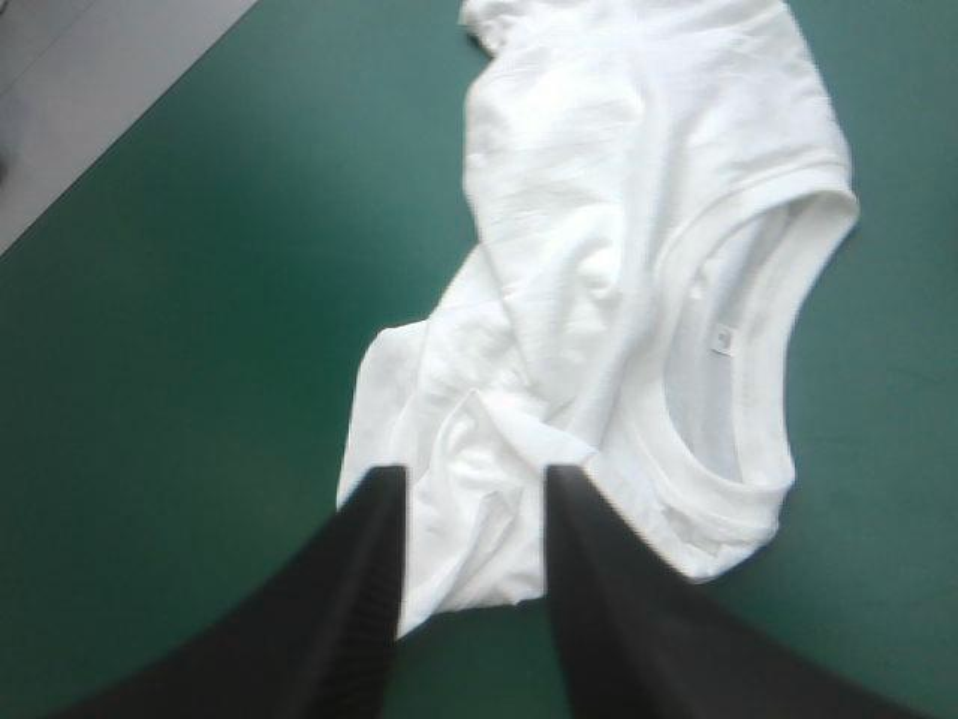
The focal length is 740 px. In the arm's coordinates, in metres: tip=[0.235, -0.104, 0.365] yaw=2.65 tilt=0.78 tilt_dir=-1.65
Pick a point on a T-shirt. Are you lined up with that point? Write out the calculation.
T-shirt: at (644, 223)
Where the gripper would land if lowered straight down: (687, 554)
Error right in the picture ≈ -0.003 m
Error up in the picture ≈ 0.178 m
Picture right, in the arm's axes = (cos(yaw), sin(yaw)) = (cos(2.65), sin(2.65)) = (-0.882, 0.472)
Picture up, in the arm's axes = (-sin(yaw), cos(yaw)) = (-0.472, -0.882)
Move = error right × picture right + error up × picture up = -0.003 × (-0.882, 0.472) + 0.178 × (-0.472, -0.882) = (-0.081, -0.158) m
New position = tip + move = (0.235, -0.104) + (-0.081, -0.158) = (0.154, -0.262) m
Distance to move = √((-0.081)² + (-0.158)²) = 0.178 m
Lined up (within 0.02 m)? 0.178 ≥ 0.02, so no
